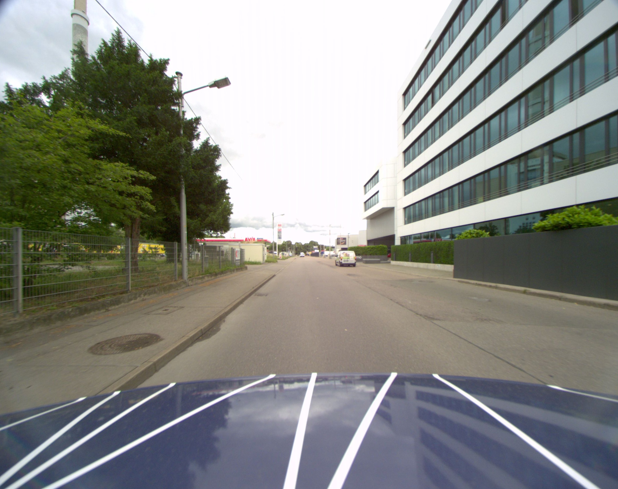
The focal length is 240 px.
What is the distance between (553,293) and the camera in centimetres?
697

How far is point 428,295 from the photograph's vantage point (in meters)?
8.21

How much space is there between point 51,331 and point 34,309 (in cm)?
99

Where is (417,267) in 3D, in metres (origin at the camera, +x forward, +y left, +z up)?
(21.42, -10.05, -2.16)

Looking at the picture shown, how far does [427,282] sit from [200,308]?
1016 cm

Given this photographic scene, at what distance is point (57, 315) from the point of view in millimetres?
4861

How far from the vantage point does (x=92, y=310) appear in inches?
212

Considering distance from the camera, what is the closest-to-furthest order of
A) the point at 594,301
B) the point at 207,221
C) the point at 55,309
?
1. the point at 55,309
2. the point at 594,301
3. the point at 207,221

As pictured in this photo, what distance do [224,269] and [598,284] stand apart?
15490 millimetres

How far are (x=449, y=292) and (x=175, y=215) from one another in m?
15.9

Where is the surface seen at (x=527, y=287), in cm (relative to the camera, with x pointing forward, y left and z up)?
(777, -747, -147)

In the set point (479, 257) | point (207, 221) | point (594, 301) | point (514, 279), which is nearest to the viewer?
point (594, 301)

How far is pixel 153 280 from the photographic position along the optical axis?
9011mm

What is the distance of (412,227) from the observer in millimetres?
27265

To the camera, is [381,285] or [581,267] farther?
[381,285]

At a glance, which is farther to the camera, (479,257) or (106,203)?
(479,257)

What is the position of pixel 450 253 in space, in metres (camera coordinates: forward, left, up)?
(16.62, -10.20, -0.63)

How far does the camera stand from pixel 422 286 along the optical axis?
10572 mm

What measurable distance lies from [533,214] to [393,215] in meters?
24.6

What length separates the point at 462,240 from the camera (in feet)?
37.1

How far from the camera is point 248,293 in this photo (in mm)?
9361

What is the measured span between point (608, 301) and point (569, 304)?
2.26ft

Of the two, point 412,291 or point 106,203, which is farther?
point 412,291
